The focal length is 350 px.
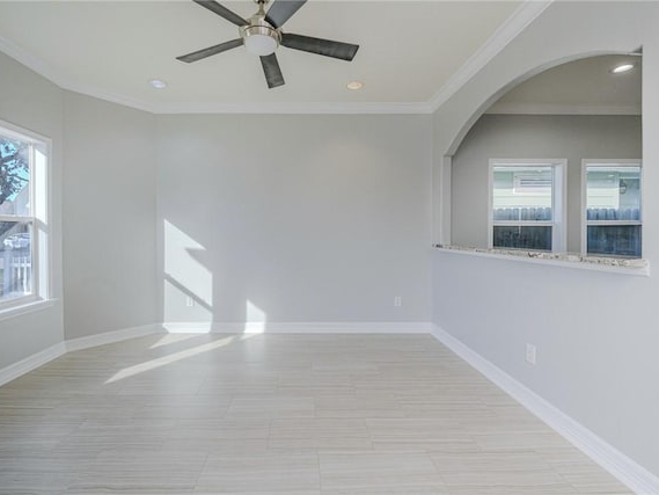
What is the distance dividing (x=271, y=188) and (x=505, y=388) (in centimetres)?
316

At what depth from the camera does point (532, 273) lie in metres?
2.42

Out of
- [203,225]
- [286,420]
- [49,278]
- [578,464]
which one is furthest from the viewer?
[203,225]

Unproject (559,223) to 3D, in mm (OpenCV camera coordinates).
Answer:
(2879, -303, 4335)

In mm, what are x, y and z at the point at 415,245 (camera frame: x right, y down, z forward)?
(1050, -28, 4287)

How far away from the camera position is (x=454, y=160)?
171 inches

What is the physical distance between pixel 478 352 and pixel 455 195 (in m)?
2.02

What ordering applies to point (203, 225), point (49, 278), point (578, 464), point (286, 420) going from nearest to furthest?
point (578, 464) → point (286, 420) → point (49, 278) → point (203, 225)

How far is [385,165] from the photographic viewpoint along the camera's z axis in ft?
14.0

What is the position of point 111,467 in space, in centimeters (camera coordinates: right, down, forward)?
(-112, 114, 186)

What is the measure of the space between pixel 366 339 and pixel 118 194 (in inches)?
127

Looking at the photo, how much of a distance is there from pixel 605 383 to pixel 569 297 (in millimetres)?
487

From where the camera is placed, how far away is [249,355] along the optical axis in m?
3.52

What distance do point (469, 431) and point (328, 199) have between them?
287 cm

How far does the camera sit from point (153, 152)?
424cm

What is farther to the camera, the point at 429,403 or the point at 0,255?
the point at 0,255

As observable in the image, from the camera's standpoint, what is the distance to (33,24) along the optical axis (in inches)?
104

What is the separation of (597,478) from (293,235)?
133 inches

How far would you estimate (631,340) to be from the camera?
165 centimetres

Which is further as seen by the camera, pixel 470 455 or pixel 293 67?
pixel 293 67

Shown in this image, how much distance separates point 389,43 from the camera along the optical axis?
2.79 m

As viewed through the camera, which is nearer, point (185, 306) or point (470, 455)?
point (470, 455)

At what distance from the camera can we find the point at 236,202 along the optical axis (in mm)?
4276
